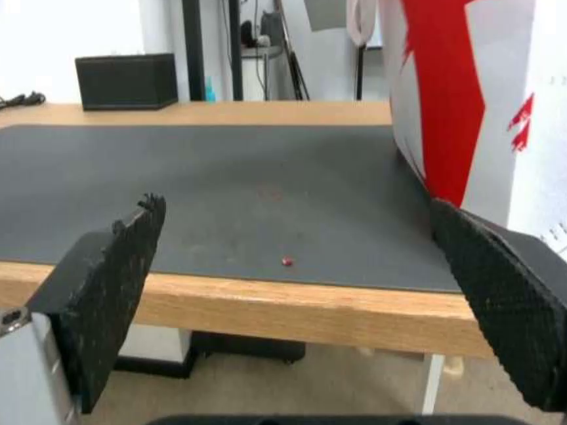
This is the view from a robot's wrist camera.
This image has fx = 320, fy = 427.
Checking: how far is the spot at (x=218, y=174) from my camera right now? Answer in a sentence.
The camera is 15.8 inches from the spot at (x=218, y=174).
Checking: how far is the spot at (x=445, y=76) from my camera right now? Answer in a sentence.
The camera is 8.5 inches from the spot at (x=445, y=76).
Checking: how far is the spot at (x=152, y=383) from my camera right now? Answer in a sentence.
The camera is 45.5 inches from the spot at (x=152, y=383).
Checking: how far is the spot at (x=72, y=211) from my camera right now? Answer in a sentence.
The camera is 12.8 inches from the spot at (x=72, y=211).
